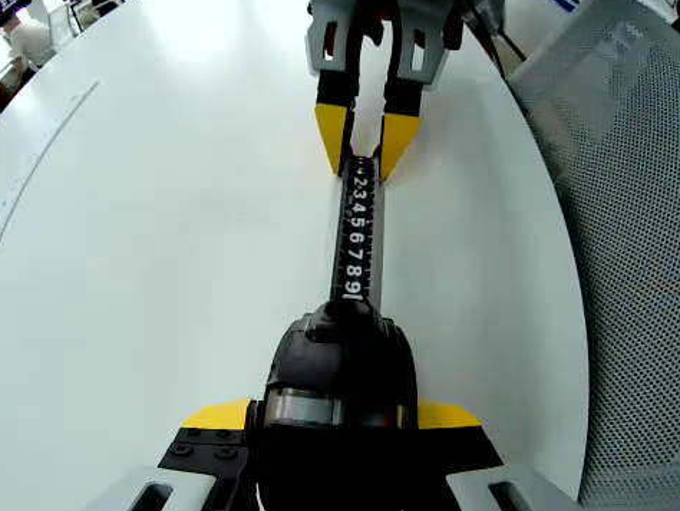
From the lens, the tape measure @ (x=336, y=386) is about 7.7 centimetres away.
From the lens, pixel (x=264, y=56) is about 28.2 centimetres away.
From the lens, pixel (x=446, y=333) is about 15.6 centimetres away.
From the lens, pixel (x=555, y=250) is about 17.4 centimetres away.
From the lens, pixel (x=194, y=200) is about 19.9 centimetres away.
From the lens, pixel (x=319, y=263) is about 17.6 centimetres away.
